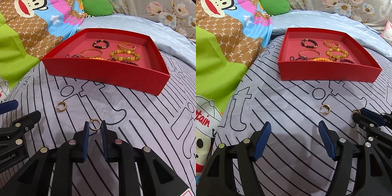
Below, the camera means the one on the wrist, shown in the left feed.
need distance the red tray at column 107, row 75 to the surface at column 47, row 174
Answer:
153 millimetres
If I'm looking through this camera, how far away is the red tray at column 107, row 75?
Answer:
153 millimetres
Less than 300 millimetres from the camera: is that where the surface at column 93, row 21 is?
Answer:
nope
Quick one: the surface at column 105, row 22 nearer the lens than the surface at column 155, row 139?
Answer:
nope
